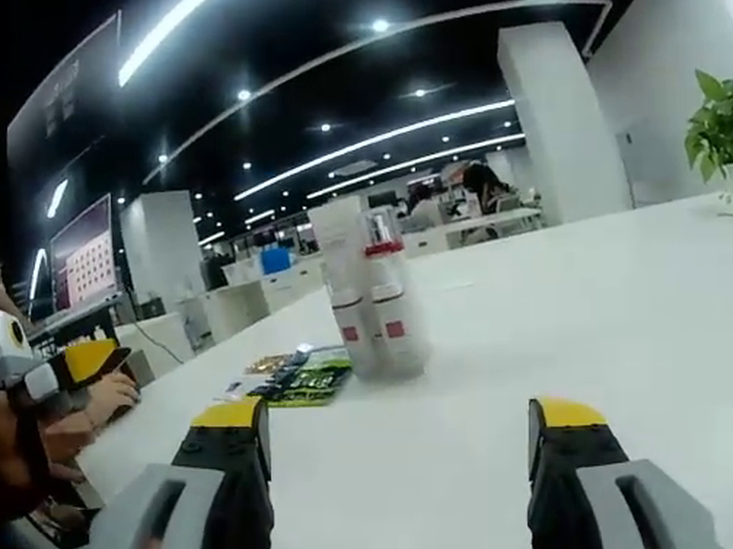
Quick check: how far is the surface at 322,332 from the surface at 557,165? 2.57 metres
Quick check: how far is the surface at 598,460 from the surface at 257,85? 3.65 metres
Quick check: how far is the surface at 263,54 from the surface at 499,134? 3.74 metres
Determine whether the surface at 322,332 is located at a distance greater than 0.4 metres from the camera. Write 1 for yes and 0 for no. 1
Looking at this photo, what's the depth of the surface at 598,460? 0.06 metres
Which sits further from the lens, the surface at 257,85 or the surface at 263,54? the surface at 257,85
What's the distance from my viewpoint to the surface at 499,134? 4.29 metres
